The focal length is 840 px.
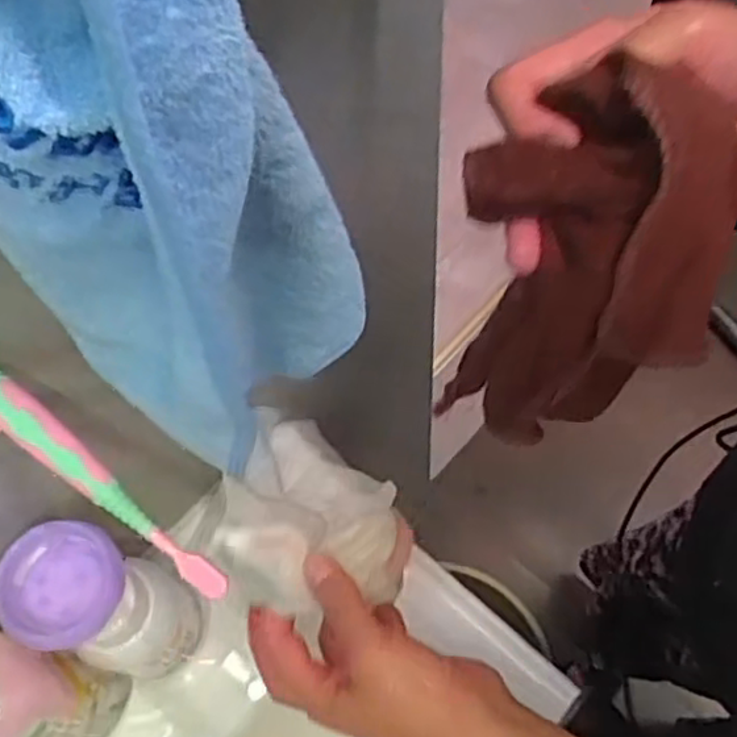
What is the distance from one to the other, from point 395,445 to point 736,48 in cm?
107.3

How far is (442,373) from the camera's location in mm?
1516

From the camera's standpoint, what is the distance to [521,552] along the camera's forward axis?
56.79 inches

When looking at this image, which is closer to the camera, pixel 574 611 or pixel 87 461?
pixel 87 461

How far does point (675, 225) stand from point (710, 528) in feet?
0.748

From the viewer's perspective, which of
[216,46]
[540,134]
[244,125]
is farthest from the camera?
[540,134]

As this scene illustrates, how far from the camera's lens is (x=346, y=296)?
0.352 meters

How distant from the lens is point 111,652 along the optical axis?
51.3 cm

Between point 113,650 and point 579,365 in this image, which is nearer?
point 579,365

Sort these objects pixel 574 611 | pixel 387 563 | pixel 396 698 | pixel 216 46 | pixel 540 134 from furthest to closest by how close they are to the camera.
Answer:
pixel 574 611 → pixel 387 563 → pixel 396 698 → pixel 540 134 → pixel 216 46

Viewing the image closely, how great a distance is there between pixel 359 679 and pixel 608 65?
0.288m

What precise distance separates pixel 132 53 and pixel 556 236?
7.21 inches

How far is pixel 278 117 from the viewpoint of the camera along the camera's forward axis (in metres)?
0.254

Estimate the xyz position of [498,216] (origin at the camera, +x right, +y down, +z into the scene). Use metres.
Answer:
(0.049, -0.057, 0.314)

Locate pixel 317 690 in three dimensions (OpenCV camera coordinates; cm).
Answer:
(-2.5, 16.2, 42.0)

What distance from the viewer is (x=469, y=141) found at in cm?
190.9

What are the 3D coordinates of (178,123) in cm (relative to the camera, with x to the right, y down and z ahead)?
(-4.3, -5.6, 19.5)

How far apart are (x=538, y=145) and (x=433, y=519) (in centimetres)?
115.8

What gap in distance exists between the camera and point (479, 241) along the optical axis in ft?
5.733

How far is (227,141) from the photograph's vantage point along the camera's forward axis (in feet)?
0.687

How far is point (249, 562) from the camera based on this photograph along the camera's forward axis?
421 mm

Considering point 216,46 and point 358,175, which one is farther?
point 358,175

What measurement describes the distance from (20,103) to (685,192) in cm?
22.2
